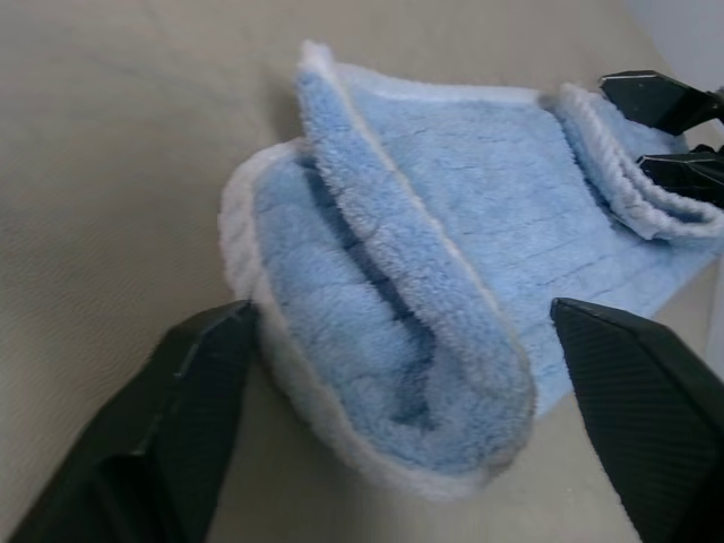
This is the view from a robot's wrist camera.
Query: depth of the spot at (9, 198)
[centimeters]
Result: 8.7 centimetres.
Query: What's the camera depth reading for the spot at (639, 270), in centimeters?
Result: 18.8 centimetres.
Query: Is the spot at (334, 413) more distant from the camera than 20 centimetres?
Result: Nope.
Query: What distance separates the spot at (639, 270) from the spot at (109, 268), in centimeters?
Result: 19.6 centimetres.
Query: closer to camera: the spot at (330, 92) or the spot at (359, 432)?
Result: The spot at (359, 432).
